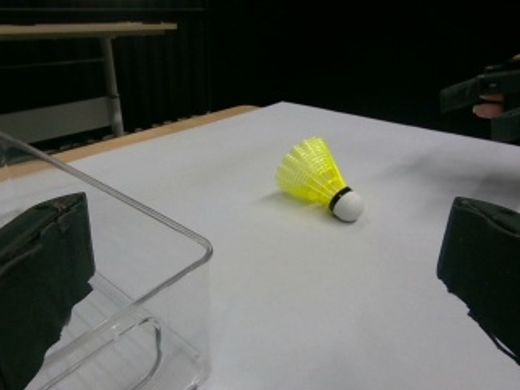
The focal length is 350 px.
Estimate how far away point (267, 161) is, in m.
0.448
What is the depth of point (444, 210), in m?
0.343
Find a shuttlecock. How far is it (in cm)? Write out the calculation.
Pixel: (309, 179)
Edge pixels: (293, 150), (335, 215)
Size in pixels = √((335 - 293)² + (215 - 150)²) = 77 px
Physical size ≈ 7.2 cm
Distance = focal length × physical size / size in pixels = 350 × 7.2 / 77 = 32.7 cm
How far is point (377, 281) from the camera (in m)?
0.249
